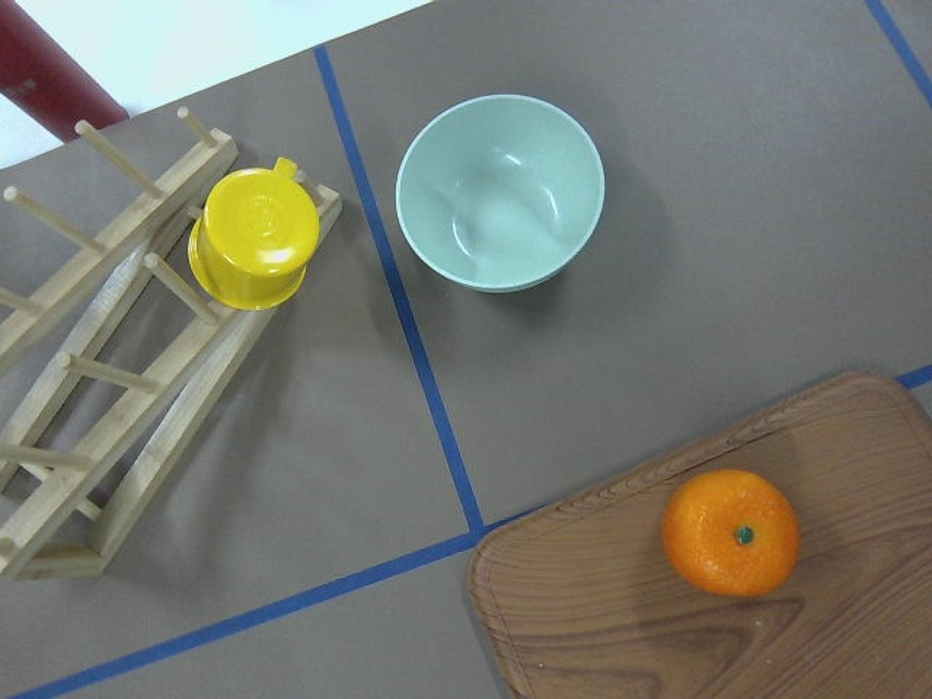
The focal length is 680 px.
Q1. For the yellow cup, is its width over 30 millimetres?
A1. yes

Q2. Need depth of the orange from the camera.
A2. 367 millimetres

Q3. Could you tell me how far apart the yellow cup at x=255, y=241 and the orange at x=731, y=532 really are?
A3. 307 millimetres

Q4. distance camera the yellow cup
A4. 378 millimetres

